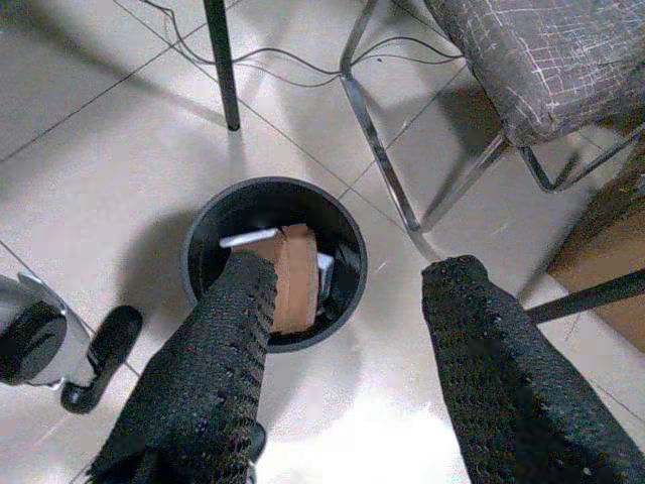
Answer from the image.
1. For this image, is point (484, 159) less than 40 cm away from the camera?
No.
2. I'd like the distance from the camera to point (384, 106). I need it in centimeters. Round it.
94 cm.
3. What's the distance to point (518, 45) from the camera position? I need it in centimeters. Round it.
49 cm.
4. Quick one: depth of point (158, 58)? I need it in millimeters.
914 mm.
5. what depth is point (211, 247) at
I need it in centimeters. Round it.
61 cm.
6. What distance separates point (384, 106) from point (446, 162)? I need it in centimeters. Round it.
19 cm.
